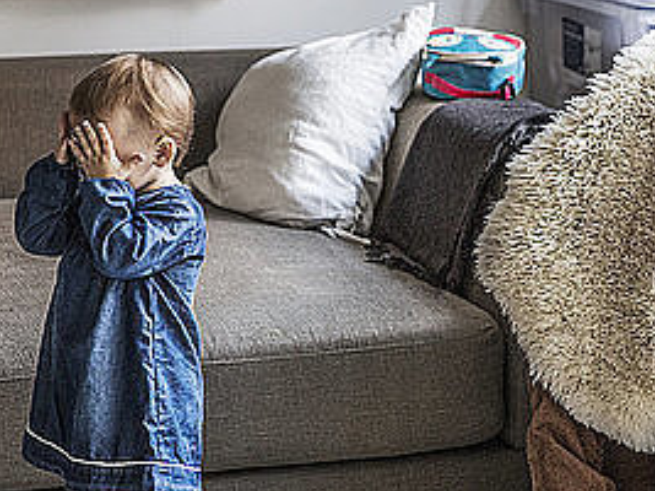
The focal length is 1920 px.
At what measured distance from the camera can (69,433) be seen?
275 cm

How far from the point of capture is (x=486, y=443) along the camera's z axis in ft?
10.9

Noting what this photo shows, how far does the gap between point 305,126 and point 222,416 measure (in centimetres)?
89

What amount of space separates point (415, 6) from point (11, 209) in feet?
3.53

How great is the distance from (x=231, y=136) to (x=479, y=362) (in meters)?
0.95

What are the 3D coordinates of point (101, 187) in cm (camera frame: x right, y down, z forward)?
(-31, -8, 267)

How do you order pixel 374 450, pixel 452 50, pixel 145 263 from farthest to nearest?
pixel 452 50, pixel 374 450, pixel 145 263

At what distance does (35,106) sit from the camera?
4.04 meters

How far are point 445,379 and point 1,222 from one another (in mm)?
1049

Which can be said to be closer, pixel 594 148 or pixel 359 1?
pixel 594 148

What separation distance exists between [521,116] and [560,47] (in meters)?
0.83

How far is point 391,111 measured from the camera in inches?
155

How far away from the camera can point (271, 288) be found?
334 cm

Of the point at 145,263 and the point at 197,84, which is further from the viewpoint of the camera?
the point at 197,84

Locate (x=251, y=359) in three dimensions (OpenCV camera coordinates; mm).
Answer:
(-122, 184, 3124)

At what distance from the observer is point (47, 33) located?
4.23 m

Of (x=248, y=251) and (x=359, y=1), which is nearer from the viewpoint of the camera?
(x=248, y=251)

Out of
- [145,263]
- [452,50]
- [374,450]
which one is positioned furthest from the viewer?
[452,50]

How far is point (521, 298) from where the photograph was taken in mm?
2989

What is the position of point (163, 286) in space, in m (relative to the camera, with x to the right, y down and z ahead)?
(-0.23, 0.06, 2.76)

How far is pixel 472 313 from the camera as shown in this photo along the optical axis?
10.9 feet

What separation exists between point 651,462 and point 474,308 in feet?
1.56

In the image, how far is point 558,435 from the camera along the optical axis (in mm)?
2973
